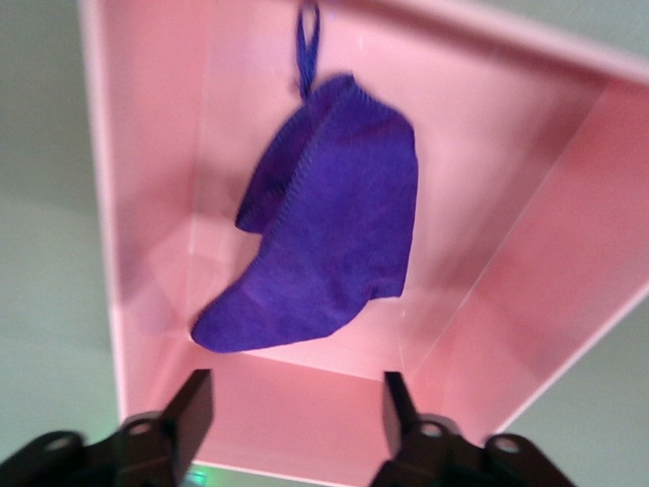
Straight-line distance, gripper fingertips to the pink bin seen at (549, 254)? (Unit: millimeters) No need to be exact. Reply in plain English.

Around 170 mm, I'd say.

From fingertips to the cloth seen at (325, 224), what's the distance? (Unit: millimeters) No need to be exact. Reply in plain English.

Around 102 mm to the cloth seen at (325, 224).

